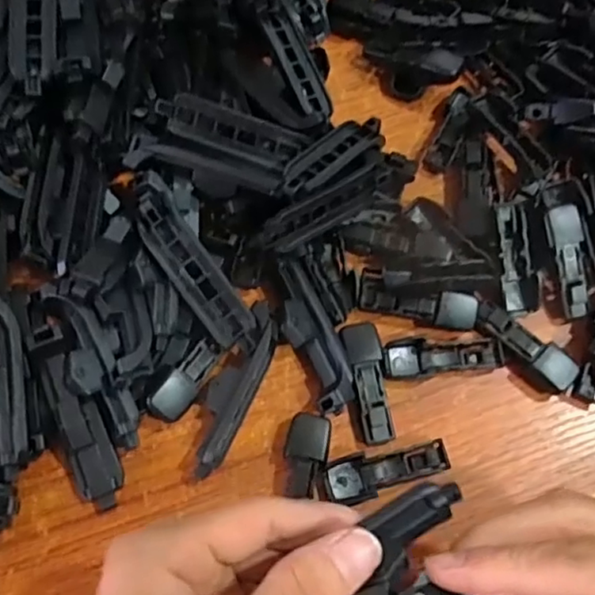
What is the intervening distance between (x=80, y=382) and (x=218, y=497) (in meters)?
0.073

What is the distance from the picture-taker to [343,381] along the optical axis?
10.08 inches

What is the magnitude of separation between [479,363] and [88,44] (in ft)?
0.723

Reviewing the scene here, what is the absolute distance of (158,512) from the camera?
25.2 cm

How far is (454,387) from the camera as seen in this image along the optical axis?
0.901 feet

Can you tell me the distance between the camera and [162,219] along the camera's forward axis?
0.828 feet

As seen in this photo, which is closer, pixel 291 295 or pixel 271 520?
pixel 271 520

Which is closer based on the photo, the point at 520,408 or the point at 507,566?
the point at 507,566

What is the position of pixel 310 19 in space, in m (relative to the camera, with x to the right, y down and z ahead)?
(0.007, -0.140, 0.312)

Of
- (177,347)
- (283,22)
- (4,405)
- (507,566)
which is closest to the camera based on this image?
(507,566)

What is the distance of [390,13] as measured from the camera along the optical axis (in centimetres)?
32.7

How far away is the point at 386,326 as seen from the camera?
282mm

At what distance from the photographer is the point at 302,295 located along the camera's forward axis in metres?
0.270

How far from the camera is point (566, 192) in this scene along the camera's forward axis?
0.941 feet

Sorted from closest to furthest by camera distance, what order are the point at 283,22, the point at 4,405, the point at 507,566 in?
the point at 507,566 → the point at 4,405 → the point at 283,22

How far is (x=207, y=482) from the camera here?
25.6cm

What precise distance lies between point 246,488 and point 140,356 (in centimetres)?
6.9

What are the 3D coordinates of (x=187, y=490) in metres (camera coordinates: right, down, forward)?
(-0.045, 0.079, 0.255)

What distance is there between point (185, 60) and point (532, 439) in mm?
243

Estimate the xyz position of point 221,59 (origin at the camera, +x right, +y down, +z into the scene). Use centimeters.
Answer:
(-3.8, -12.0, 31.4)

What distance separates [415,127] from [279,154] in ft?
0.273

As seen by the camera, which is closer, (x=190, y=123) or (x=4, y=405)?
(x=4, y=405)

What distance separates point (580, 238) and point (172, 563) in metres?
0.218
